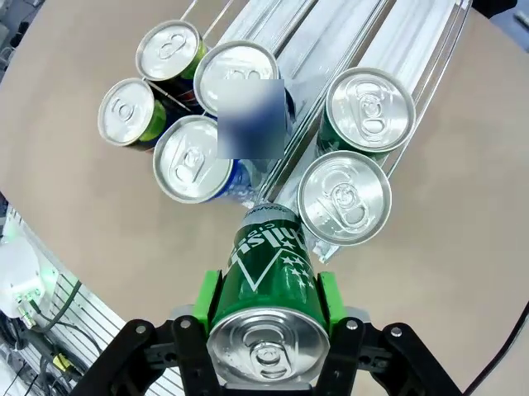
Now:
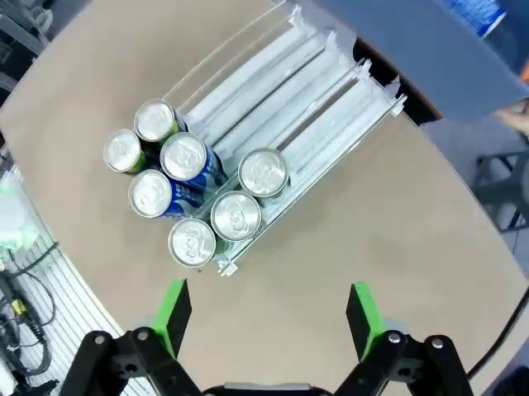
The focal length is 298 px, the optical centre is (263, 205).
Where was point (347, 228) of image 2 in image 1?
[463, 155]
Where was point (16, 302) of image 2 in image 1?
[56, 358]
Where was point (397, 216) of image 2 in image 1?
[510, 129]
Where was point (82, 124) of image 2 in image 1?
[70, 120]
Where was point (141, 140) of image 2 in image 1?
[153, 83]
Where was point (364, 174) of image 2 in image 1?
[462, 83]
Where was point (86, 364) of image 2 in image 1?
on the gripper
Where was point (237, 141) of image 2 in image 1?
[290, 71]
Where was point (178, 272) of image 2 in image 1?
hidden
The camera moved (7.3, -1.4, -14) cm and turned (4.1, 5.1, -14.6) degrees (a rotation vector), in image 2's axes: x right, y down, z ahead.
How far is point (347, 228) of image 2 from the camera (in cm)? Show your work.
Match in image 1: (463, 155)
Lens distortion: too large to triangulate
Estimated depth ≈ 43.1 cm
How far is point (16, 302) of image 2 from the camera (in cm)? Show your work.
Match in image 1: (56, 358)
Lens distortion: too large to triangulate
Estimated depth ≈ 56.5 cm
